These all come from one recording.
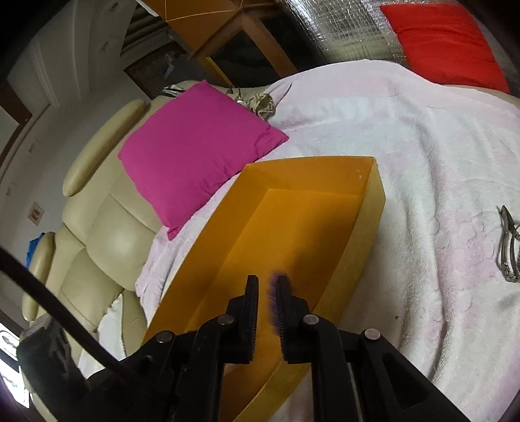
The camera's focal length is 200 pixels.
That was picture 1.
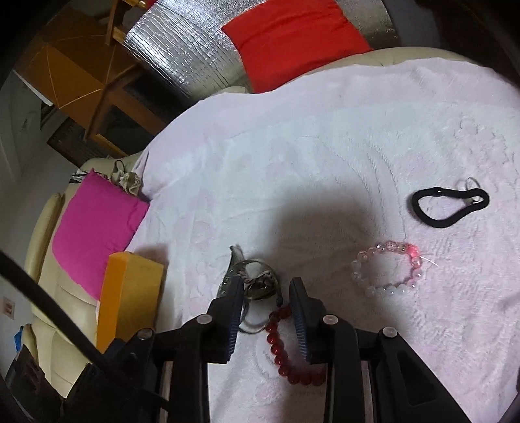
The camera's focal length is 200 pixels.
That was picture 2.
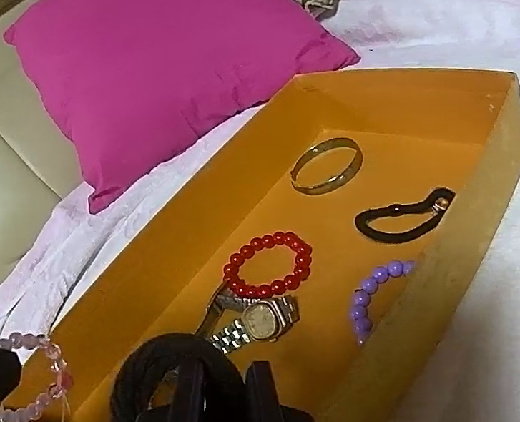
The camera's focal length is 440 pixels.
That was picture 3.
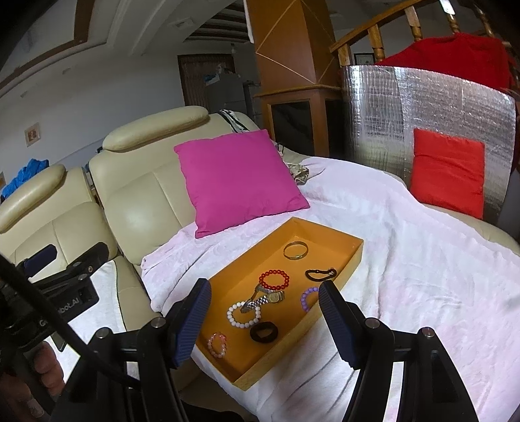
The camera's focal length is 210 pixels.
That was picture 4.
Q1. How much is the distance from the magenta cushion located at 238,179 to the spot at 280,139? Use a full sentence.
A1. The distance separating the magenta cushion located at 238,179 and the spot at 280,139 is roughly 65.8 centimetres.

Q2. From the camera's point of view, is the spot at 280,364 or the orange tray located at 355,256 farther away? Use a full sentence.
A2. Checking the orange tray located at 355,256 against the spot at 280,364, the farther from the camera turns out to be the orange tray located at 355,256.

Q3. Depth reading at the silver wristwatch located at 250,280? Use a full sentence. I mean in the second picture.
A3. The camera sees the silver wristwatch located at 250,280 at a depth of 17.0 centimetres.

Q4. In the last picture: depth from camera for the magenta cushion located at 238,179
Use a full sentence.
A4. Looking through the camera, the magenta cushion located at 238,179 is about 65.7 centimetres away.

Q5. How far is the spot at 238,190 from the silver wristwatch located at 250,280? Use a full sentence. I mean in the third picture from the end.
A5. The 3D distance between the spot at 238,190 and the silver wristwatch located at 250,280 comes to 13.0 centimetres.

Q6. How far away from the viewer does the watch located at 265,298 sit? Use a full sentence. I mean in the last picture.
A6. The distance between the lens and the watch located at 265,298 is 37.1 centimetres.

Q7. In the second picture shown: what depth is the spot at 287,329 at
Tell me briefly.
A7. The spot at 287,329 is at a depth of 13.6 centimetres.

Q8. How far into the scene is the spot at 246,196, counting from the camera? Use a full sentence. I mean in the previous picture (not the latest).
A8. From the look of it, the spot at 246,196 is 35.4 centimetres from the camera.

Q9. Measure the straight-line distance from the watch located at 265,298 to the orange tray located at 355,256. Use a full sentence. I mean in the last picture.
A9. The real-world distance between the watch located at 265,298 and the orange tray located at 355,256 is approximately 19.4 centimetres.

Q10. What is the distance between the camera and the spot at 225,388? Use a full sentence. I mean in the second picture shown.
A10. The picture puts the spot at 225,388 at a depth of 13.8 centimetres.

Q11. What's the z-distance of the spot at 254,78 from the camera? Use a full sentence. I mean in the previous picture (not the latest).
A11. Relative to the camera, the spot at 254,78 sits at a depth of 51.2 centimetres.

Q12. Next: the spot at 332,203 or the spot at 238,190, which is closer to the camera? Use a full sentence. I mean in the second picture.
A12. In the depth comparison of the spot at 332,203 and the spot at 238,190, the closer one is the spot at 332,203.

